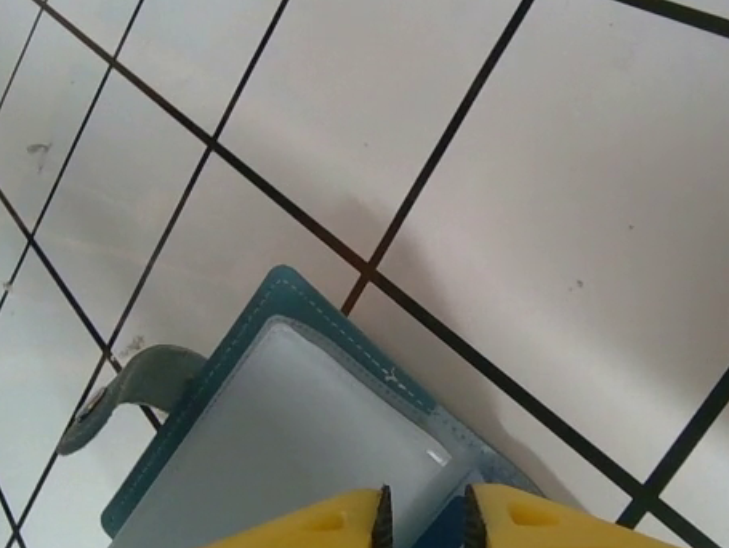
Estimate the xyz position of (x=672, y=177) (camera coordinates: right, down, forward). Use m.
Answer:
(0.072, -0.023, 0.144)

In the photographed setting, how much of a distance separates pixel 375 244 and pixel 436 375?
0.046 meters

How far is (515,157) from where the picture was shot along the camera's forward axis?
0.559 ft

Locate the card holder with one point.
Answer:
(247, 353)

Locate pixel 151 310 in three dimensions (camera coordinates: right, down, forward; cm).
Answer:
(-8.5, 1.5, 26.2)

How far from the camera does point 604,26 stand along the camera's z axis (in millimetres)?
161

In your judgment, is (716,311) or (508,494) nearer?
(508,494)

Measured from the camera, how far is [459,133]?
18.3 centimetres

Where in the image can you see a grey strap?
(143, 377)

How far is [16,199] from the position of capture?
35.4cm

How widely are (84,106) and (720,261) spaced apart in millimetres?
301

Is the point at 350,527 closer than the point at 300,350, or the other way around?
the point at 350,527

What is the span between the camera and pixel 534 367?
15.7 centimetres

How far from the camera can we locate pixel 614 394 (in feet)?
0.470

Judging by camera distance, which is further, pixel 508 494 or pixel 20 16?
pixel 20 16

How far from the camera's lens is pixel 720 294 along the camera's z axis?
133 mm

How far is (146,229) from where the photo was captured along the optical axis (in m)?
0.274

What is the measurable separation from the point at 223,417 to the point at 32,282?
204 mm

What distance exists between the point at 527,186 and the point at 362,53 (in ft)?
0.266
